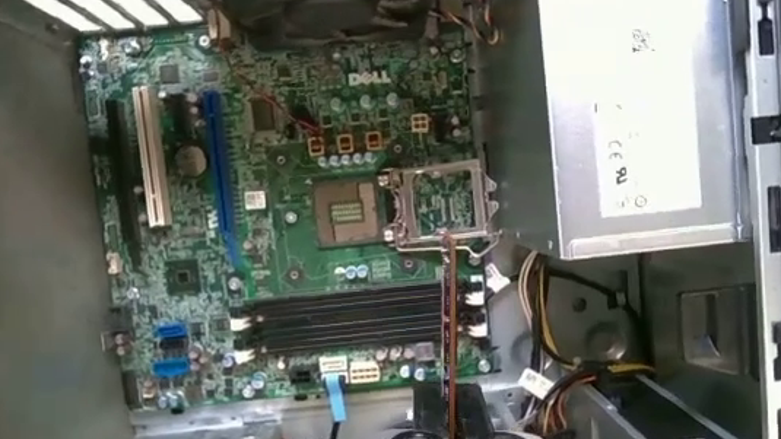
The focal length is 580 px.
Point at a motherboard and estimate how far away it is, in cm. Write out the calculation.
Location: (281, 190)
Edge pixels: (104, 226), (488, 193)
Size in the image = √((488 − 104)² + (226 − 193)²) = 385 px
True size ≈ 24.7 cm
Distance = focal length × true size / size in the image = 580 × 24.7 / 385 = 37.2 cm
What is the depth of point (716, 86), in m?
0.234
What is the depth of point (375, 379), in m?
0.375
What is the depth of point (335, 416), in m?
0.371
